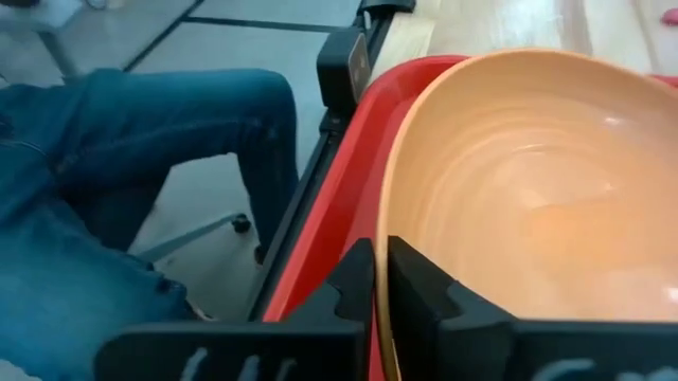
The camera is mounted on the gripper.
Based on this photo, what's the distance between the tray @ (337,217) and the plate @ (540,201)? Use a full sentence. -> A string stretched from the tray @ (337,217) to the plate @ (540,201) would measure 0.108 m.
Estimate the distance from the camera to the plate @ (540,201). Answer in a sentence. -> The camera's distance to the plate @ (540,201) comes out to 0.159 m.
Is the spot at pixel (60,194) farther from the camera than the tray @ (337,217), or is it the other way around? Use a full sentence. -> Between the spot at pixel (60,194) and the tray @ (337,217), the one lying at greater depth is the spot at pixel (60,194).
I need the actual distance from the spot at pixel (623,176) to the spot at pixel (469,322), not the on-screen one. Use a full sentence. -> Taking depth into account, the spot at pixel (623,176) and the spot at pixel (469,322) are 0.159 m apart.
Distance of the spot at pixel (113,150) from the lens? Use a full sentence. -> The z-distance from the camera to the spot at pixel (113,150) is 0.531 m.
Tell me how far into the scene the spot at pixel (623,176) sits, measured from the camera. Use a full sentence. -> The distance between the lens and the spot at pixel (623,176) is 0.163 m.
From where the camera is, is the spot at pixel (145,123) the more distant one compared to the spot at pixel (614,91)? Reply YES or NO. -> YES
